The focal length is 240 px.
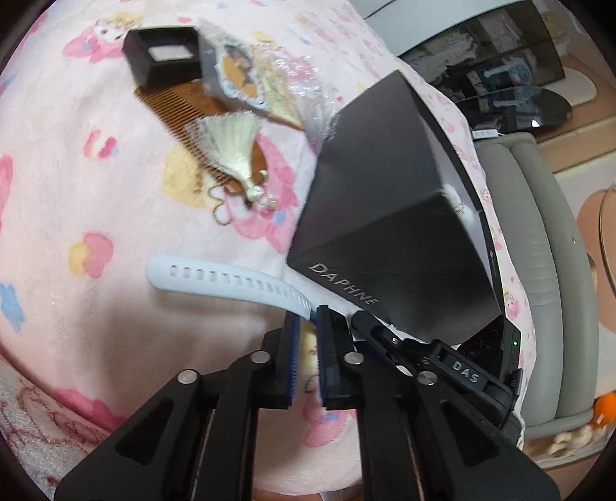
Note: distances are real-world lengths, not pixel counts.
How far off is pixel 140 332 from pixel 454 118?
1216 millimetres

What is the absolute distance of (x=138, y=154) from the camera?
9.9 cm

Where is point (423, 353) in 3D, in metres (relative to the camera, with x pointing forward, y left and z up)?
(0.127, -0.074, -0.064)

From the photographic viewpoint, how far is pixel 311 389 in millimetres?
129

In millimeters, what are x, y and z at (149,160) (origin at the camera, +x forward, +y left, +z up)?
(104, 87, 51)

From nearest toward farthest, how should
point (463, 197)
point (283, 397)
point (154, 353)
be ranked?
point (283, 397) → point (154, 353) → point (463, 197)

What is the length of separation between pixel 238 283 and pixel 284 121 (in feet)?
0.520

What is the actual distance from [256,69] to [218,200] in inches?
5.75

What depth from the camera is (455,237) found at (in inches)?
4.23

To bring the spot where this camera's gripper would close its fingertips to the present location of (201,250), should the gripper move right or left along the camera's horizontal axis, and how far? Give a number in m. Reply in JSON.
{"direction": "left", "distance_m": 0.055}

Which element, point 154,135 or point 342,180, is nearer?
point 154,135

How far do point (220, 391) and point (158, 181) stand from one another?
0.107m

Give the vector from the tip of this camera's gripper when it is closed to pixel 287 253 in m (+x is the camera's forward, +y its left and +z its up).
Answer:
(0.024, 0.012, 0.034)

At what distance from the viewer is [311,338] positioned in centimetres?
14.0

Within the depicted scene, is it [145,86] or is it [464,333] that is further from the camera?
[464,333]

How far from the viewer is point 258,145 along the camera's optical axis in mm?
156

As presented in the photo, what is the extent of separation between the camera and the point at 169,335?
9.4 centimetres

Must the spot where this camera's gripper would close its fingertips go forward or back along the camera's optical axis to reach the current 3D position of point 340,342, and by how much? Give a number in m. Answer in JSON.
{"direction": "back", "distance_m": 0.040}

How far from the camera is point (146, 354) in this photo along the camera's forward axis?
84 millimetres

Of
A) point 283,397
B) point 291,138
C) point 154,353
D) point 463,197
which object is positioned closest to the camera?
point 283,397

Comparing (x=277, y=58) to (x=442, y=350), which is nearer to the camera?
(x=442, y=350)

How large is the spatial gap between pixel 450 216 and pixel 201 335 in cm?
13.5

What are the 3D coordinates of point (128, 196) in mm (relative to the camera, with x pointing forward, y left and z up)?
(93, 90, 28)

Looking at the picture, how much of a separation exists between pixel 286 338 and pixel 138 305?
0.230ft

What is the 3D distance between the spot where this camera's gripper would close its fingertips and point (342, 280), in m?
0.043

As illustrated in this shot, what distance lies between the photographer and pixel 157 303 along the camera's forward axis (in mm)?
94

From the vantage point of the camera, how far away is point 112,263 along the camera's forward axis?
0.083m
